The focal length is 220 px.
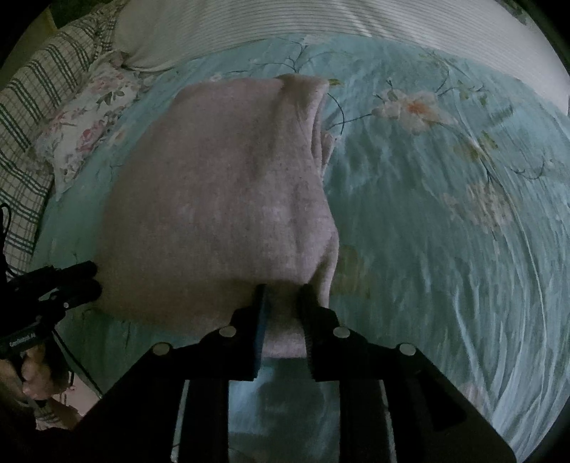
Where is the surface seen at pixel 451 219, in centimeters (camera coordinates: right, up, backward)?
(11.6, 1.2, -11.8)

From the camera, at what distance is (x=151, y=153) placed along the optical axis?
0.605ft

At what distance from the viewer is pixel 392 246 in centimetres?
12.7

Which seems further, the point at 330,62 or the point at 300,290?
the point at 330,62

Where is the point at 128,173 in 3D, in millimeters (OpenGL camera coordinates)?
(-164, 67, -183)

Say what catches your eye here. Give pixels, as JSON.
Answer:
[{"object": "floral pillow", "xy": [89, 118]}]

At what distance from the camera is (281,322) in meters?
0.11

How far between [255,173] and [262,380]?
0.14m

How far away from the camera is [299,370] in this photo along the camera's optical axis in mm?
110

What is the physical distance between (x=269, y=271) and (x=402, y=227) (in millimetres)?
91

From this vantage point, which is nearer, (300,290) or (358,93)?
(300,290)

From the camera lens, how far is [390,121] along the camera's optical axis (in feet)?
0.64

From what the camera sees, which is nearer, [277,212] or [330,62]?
[277,212]

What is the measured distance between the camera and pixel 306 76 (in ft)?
0.65

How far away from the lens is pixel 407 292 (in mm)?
108

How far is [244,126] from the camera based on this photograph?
17.4 centimetres

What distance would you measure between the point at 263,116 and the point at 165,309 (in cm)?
17.3

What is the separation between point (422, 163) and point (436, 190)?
32 mm
